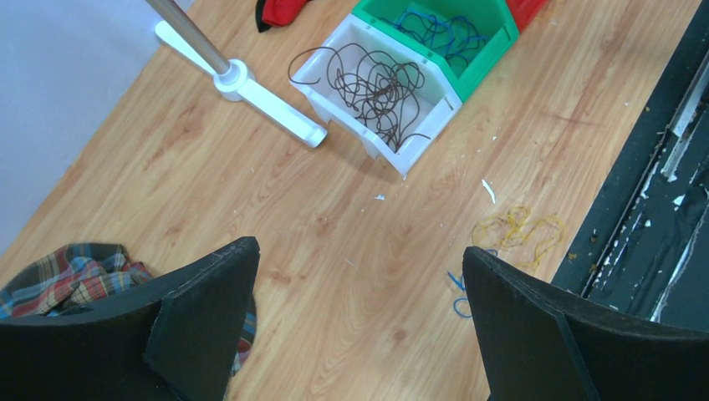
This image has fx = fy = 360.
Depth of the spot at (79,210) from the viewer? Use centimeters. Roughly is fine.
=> 56
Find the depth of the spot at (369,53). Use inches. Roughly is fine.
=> 19
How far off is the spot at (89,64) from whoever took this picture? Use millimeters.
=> 540
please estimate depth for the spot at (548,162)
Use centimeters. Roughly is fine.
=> 45
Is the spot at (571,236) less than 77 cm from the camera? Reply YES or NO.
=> YES
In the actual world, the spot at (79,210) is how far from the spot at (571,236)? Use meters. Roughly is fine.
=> 0.70
